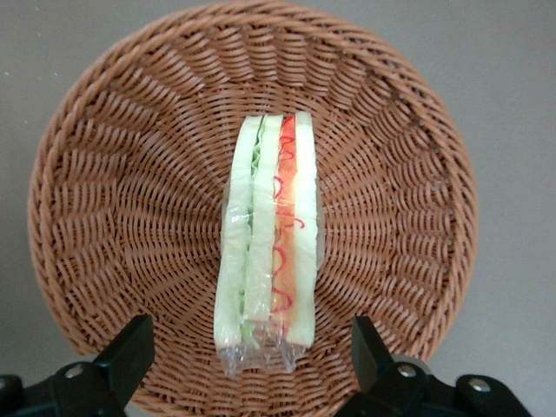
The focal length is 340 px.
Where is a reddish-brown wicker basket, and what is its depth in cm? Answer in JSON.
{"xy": [113, 200], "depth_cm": 25.6}
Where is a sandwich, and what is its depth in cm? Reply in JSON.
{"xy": [269, 239], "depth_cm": 17.3}
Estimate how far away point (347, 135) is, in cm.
24.9
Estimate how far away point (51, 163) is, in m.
0.212
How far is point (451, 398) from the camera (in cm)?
9.8
